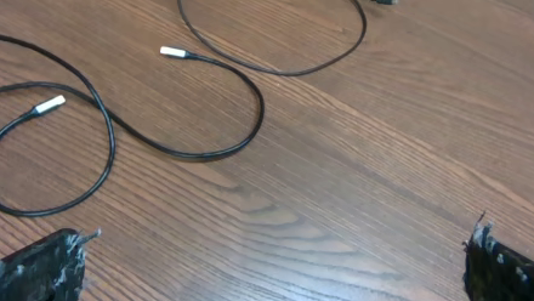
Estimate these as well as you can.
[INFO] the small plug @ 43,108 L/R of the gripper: left
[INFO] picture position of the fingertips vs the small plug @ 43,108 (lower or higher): lower
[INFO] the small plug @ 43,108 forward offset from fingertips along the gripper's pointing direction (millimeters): 285
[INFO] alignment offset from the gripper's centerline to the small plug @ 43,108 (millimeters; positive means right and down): -239, 95
